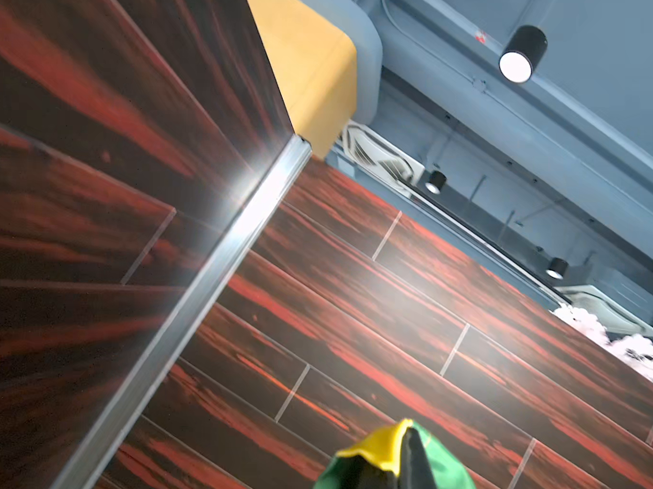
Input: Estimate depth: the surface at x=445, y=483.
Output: It's 8.2 cm away.
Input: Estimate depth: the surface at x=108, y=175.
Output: It's 36.6 cm away.
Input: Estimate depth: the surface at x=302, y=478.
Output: It's 59.0 cm away.
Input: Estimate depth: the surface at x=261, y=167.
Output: It's 64.2 cm away.
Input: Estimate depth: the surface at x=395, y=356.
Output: It's 60.3 cm away.
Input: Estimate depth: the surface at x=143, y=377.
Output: It's 64.0 cm away.
